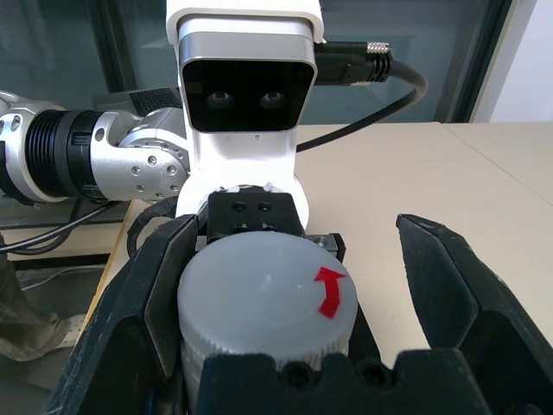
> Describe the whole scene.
A black gripper is in the foreground around a translucent whitish cap with a red arrow on it. Behind it are a white and silver device with a dark glossy front panel and a thick black cable, and part of a robotic arm. A pale tabletop stretches off to the right, with dark glass panels in the background.
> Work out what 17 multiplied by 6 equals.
17 multiplied by 6 equals 102.
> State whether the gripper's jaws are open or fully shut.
Open
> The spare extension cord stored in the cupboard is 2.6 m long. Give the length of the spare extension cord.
2.6 m
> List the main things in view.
Black gripper, whitish cap, white camera-like device, robotic arm, black cables, pale tabletop
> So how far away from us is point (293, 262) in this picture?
105 millimeters
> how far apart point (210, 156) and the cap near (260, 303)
95 millimeters
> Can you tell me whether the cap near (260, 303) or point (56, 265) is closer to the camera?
the cap near (260, 303)
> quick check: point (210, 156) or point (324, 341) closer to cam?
point (324, 341)
